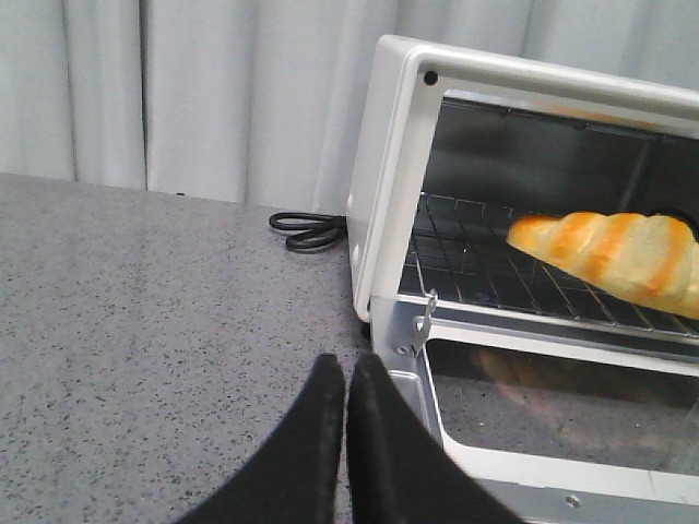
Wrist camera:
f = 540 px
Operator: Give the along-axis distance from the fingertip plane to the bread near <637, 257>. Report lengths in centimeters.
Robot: About 20.4 centimeters
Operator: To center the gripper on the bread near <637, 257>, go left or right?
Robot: Right
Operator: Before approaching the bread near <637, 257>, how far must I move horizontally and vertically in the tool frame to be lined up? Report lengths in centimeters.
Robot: Right: 17.7 centimeters and down: 5.3 centimeters
